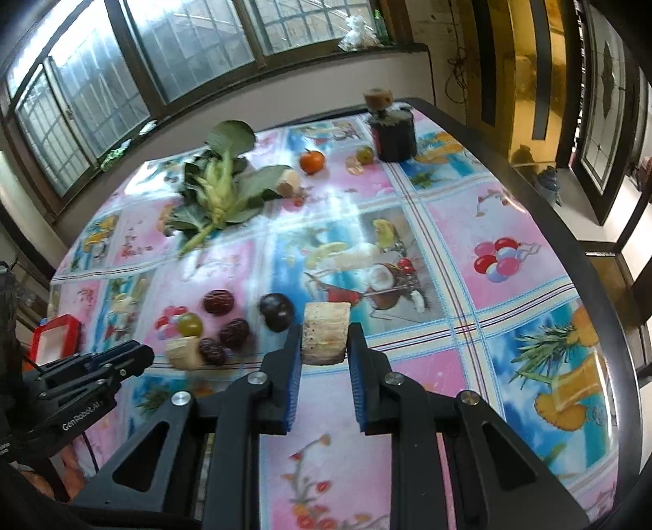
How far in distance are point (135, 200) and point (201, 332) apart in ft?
1.09

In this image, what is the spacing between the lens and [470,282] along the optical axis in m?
0.15

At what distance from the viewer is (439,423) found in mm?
63

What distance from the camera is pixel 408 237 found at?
0.19 metres

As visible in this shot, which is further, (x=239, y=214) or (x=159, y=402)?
(x=239, y=214)

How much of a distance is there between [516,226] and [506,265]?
0.04 metres

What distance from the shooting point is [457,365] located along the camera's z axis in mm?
123

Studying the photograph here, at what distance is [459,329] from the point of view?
13.6 centimetres

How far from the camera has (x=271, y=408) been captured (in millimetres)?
68

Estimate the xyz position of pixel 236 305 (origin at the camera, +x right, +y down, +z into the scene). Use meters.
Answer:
(-0.070, 0.030, 0.194)

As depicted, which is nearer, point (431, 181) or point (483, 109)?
point (431, 181)

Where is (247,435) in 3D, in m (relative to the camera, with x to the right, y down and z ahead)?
(-0.020, 0.043, 0.053)

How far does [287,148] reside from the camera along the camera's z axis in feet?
1.16

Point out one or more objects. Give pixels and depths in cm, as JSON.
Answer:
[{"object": "tablecloth", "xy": [509, 318], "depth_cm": 12.7}, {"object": "green grape", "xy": [190, 323], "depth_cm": 17.3}, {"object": "dark plum", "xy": [276, 312], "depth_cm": 15.8}, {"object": "pale cut chunk", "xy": [326, 332], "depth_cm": 10.2}]

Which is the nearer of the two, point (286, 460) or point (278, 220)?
point (286, 460)

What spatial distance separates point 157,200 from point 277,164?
211 mm

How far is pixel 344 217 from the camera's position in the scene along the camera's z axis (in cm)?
22.7

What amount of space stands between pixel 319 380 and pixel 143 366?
14.2cm
